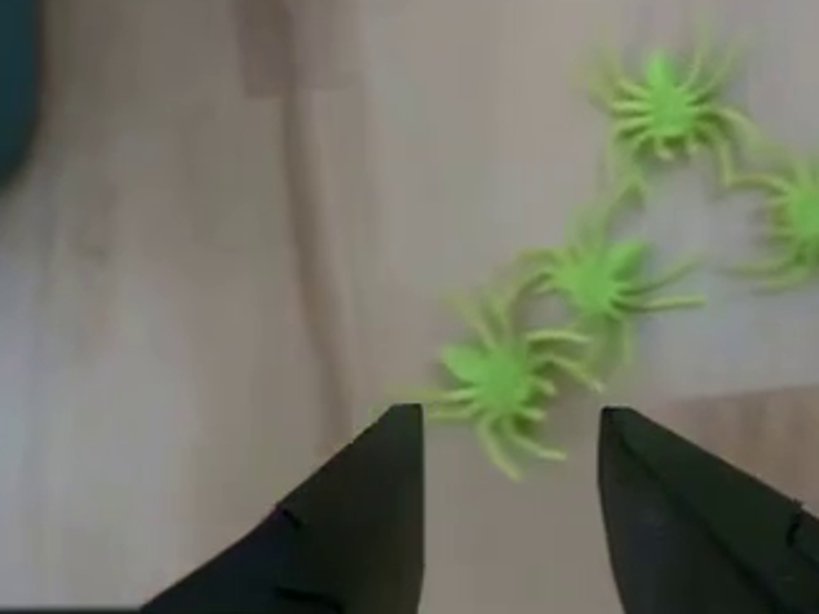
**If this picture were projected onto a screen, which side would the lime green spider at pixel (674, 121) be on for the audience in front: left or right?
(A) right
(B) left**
A

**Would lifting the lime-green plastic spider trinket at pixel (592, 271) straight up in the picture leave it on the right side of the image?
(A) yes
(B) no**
A

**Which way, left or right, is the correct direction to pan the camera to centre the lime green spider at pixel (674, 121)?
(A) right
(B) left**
A

